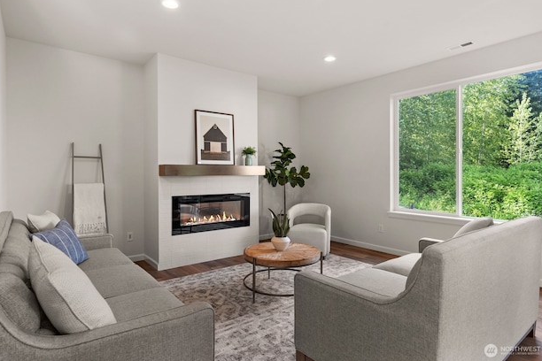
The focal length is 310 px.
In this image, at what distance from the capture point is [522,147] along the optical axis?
137 inches

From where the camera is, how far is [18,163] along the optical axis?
3367 millimetres

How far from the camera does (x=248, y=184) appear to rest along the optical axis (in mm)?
4656

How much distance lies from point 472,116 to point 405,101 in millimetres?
937

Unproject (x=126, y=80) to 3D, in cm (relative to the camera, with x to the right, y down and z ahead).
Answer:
(-194, -134, 406)

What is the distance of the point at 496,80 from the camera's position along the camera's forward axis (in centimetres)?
367

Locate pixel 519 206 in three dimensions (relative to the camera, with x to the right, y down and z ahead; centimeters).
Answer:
(282, 30, 351)

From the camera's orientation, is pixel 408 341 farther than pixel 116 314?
No

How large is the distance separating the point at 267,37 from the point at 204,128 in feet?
4.79

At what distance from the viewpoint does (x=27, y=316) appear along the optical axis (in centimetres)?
109

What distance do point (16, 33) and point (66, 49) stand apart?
1.65 feet

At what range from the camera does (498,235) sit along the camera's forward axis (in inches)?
62.4

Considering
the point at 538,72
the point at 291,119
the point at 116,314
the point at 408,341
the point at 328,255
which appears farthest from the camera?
the point at 291,119

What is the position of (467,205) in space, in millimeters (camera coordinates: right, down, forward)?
(2487, 319, 3919)

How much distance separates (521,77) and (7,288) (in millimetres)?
4742

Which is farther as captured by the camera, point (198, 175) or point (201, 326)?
point (198, 175)

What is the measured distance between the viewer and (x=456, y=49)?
3.68 metres

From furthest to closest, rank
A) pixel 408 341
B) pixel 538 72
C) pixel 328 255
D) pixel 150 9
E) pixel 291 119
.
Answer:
pixel 291 119 > pixel 328 255 > pixel 538 72 > pixel 150 9 > pixel 408 341

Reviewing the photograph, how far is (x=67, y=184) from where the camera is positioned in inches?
144

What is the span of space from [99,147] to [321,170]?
3583 mm

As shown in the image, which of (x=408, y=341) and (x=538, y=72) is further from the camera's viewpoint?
(x=538, y=72)

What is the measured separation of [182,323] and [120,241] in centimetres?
317

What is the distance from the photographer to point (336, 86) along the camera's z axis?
206 inches
